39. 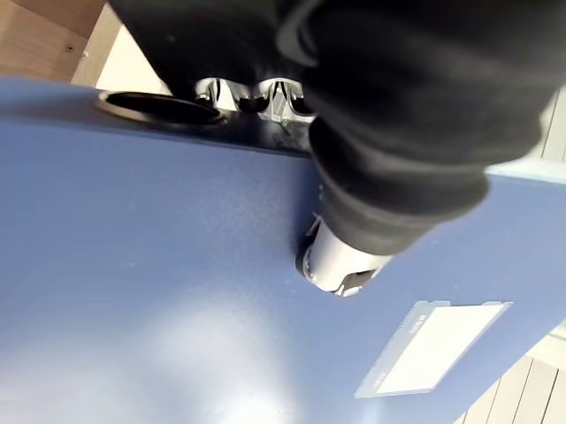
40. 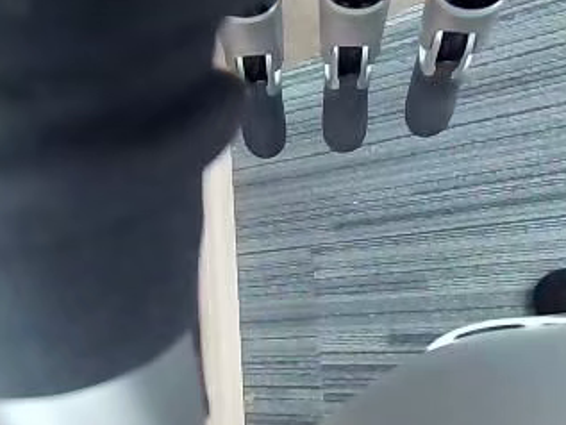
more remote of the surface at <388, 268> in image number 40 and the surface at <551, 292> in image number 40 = The surface at <388, 268> in image number 40
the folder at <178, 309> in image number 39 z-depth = 4 in
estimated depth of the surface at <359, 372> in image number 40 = 26 in
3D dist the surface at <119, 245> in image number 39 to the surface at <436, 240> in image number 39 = 5 in
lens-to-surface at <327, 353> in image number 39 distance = 6 in
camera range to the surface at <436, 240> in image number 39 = 4 in
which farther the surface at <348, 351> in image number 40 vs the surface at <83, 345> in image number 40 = The surface at <348, 351> in image number 40
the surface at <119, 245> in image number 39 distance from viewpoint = 4 in
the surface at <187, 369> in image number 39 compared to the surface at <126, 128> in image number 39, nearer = The surface at <126, 128> in image number 39
